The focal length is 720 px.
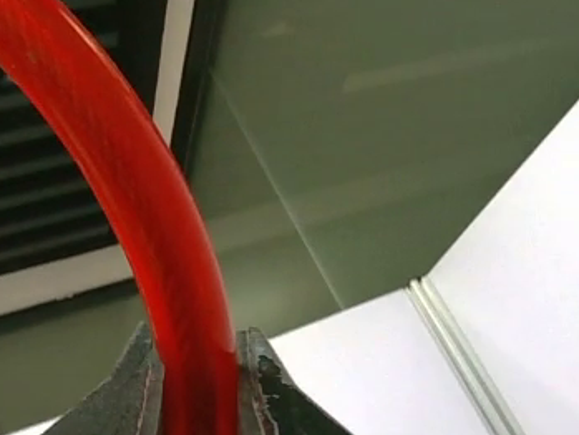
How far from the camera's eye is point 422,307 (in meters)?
1.09

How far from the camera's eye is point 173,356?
11.8 cm

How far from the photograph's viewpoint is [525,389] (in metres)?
0.98

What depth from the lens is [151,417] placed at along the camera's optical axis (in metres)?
0.09

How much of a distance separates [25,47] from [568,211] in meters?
0.82

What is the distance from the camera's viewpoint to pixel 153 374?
111 millimetres

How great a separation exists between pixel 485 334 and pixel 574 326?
0.527 ft

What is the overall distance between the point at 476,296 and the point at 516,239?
0.13m

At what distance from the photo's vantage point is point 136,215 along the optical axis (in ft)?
0.37

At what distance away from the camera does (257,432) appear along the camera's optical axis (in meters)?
0.09

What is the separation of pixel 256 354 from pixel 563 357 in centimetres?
86.7

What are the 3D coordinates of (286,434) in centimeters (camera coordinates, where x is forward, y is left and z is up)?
(8.8, 0.1, -2.7)

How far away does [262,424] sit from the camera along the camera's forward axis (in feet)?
0.30

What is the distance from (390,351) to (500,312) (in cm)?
16.1

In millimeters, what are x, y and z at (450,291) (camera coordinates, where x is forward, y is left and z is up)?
(1068, -229, -108)

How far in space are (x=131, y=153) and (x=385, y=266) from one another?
4.451 feet

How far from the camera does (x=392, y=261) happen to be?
4.662 ft

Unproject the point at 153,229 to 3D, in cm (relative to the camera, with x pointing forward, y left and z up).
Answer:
(11.3, 2.2, -0.2)
